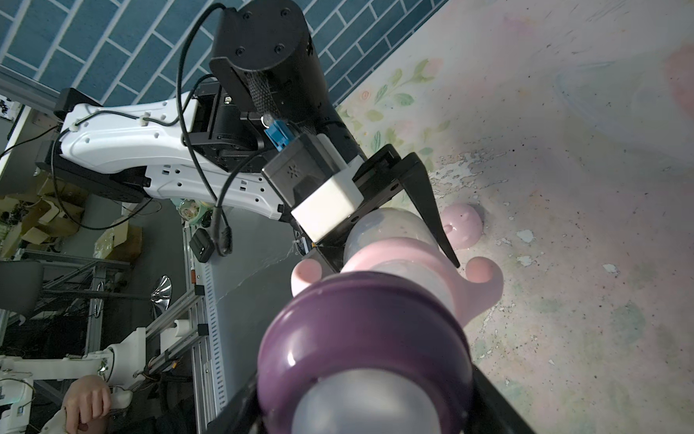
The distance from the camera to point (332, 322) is 6.8 cm.
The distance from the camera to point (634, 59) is 37.2 cm.
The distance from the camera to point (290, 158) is 14.2 cm.
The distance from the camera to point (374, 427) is 6.2 cm.
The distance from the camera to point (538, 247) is 37.3 cm.
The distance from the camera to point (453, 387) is 6.9 cm.
